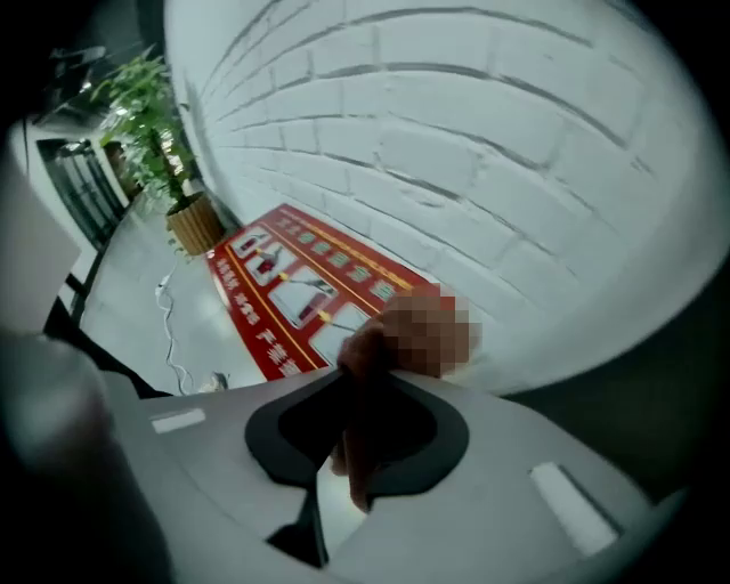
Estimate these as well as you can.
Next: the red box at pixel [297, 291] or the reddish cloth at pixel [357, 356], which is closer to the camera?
the reddish cloth

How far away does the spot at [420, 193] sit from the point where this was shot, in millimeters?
183 millimeters

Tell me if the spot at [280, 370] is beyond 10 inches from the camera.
no

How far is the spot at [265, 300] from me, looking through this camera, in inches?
7.1 inches

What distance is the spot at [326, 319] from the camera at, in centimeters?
16.4 centimeters

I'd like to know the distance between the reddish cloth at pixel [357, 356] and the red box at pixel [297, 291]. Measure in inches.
4.6 inches

